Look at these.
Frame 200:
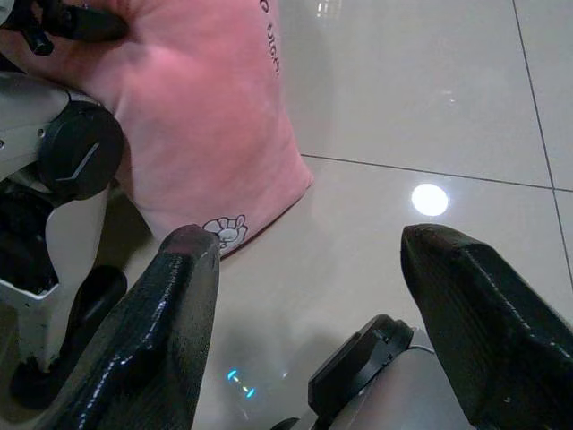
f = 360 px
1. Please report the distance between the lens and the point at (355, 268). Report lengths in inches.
21.2 in.
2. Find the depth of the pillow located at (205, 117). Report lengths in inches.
14.0 in.
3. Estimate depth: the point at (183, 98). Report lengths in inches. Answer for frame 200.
13.2 in.
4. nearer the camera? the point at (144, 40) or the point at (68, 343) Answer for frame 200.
The point at (144, 40).
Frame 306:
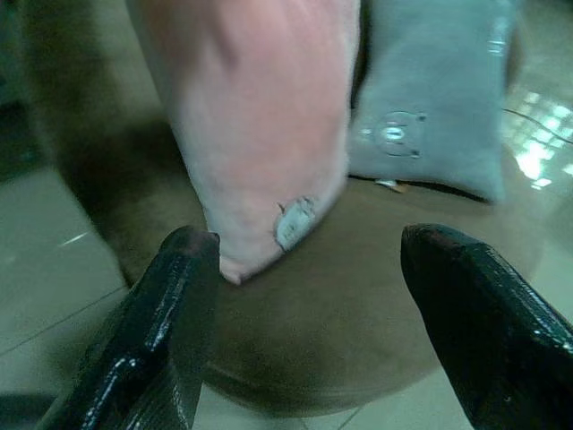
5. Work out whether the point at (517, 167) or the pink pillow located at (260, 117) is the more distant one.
The point at (517, 167).
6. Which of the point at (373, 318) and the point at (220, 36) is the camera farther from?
The point at (373, 318).
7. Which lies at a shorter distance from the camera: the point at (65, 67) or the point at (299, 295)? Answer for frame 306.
The point at (65, 67).
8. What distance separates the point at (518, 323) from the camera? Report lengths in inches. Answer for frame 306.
2.4 in.
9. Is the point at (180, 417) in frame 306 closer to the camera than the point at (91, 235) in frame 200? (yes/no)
Yes.
